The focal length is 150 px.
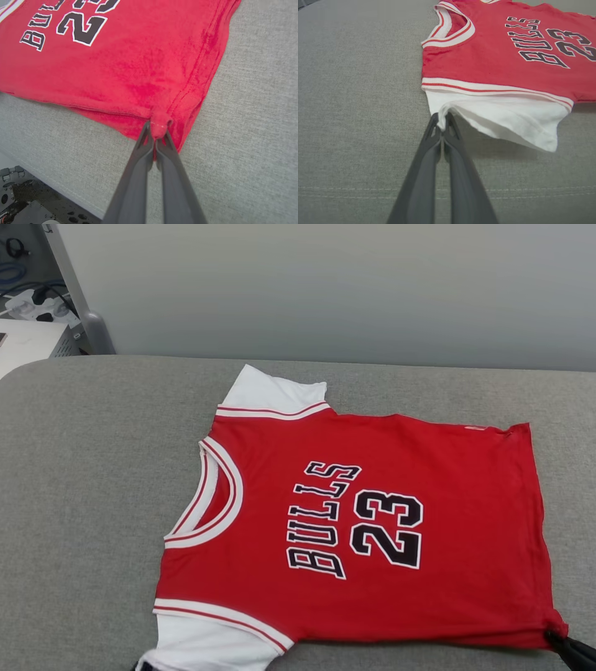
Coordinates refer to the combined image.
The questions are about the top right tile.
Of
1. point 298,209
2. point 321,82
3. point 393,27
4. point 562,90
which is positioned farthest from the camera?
point 393,27

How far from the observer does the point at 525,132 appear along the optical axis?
0.130 m

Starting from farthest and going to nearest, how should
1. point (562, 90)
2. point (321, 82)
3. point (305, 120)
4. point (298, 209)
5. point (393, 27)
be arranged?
point (393, 27) → point (562, 90) → point (321, 82) → point (305, 120) → point (298, 209)

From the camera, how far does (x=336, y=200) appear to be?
123mm

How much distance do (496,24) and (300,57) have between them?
329mm

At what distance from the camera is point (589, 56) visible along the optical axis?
0.253 meters

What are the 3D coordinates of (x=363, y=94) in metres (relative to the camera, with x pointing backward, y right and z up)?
(-0.175, -0.100, 0.021)

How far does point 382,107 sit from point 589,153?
0.239 meters

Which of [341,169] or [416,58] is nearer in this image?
[341,169]

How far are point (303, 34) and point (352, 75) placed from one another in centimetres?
15.5

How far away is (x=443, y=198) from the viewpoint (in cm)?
13.3

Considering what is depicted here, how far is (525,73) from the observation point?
0.698 ft

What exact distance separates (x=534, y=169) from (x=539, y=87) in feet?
0.334

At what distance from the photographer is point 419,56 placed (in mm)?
216

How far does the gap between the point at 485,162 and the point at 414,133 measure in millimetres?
78

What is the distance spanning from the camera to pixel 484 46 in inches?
9.33

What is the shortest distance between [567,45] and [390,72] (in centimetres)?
30.1

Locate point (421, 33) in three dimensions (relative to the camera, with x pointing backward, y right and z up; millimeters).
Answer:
(-247, -42, 132)

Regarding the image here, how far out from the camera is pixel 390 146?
0.152m

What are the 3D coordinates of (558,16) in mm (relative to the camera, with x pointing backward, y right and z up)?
(-341, 253, 215)

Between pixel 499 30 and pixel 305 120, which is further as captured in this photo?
pixel 499 30

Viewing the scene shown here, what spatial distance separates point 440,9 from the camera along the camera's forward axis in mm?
303

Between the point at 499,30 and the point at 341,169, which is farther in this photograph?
the point at 499,30
